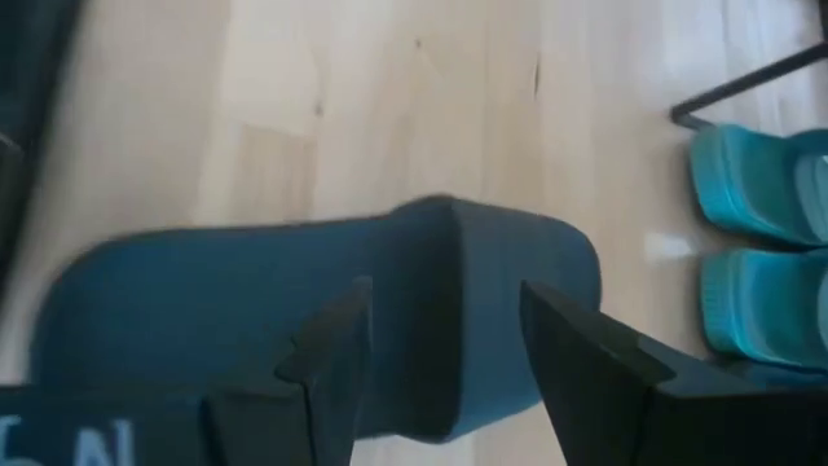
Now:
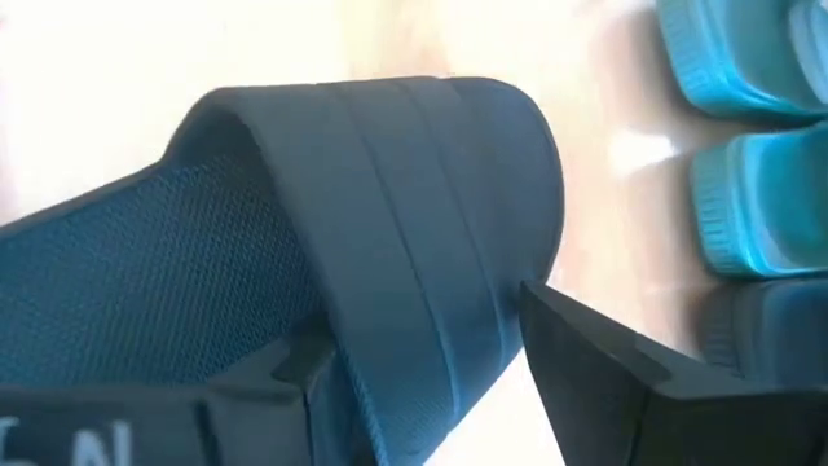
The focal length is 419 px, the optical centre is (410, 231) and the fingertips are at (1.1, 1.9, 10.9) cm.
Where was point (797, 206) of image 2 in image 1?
[782, 310]
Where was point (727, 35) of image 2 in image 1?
[741, 177]
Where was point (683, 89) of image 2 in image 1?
[703, 207]
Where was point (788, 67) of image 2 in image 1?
[791, 206]
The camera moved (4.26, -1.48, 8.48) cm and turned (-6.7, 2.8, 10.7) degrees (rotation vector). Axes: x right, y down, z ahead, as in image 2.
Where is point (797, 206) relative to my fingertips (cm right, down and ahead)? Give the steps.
Same point in image 1: (782, 310)
Lens distortion: small
With the camera's turn undone = (782, 310) rotated by (6.7, -2.8, -10.7) degrees = (748, 193)
Parallax in x = 748 − 797 = -49 px
Pixels from centre = 748 − 410 = 338 px
Depth = (focal length × move right − pixels from centre × move ahead) ÷ parallax = (419 × 4.26 − 338 × 8.48) ÷ (-49) = (1784.94 − 2866.24) ÷ (-49) = -1081.3 ÷ (-49) = 22.1 cm
Right of the camera ≈ 20.7 cm
Down from the camera ≈ -1.3 cm
From the fingertips = (right, down, depth) − fingertips = (20.7, -1.3, 22.1) − (1.1, 1.9, 10.9) = (19.6, -3.2, 11.2) cm
Between the fingers? no
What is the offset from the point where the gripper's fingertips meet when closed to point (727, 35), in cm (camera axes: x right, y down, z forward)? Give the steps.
Same point in image 1: (741, 177)
Lens distortion: small
With the camera's turn undone = (741, 177) rotated by (6.7, -2.8, -10.7) degrees = (698, 70)
Parallax in y = 70 − 35 = 35 px
Pixels from centre = 70 − 231 = -161 px
Depth = (focal length × move down − pixels from centre × move ahead) ÷ parallax = (419 × (-1.48) − (-161) × 8.48) ÷ 35 = (-620.12 − (-1365.28)) ÷ 35 = 745.16 ÷ 35 = 21.3 cm
Right of the camera ≈ 16.3 cm
Down from the camera ≈ -10.1 cm
From the fingertips = (right, down, depth) − fingertips = (16.3, -10.1, 21.3) − (1.1, 1.9, 10.9) = (15.2, -12.0, 10.4) cm
Between the fingers? no
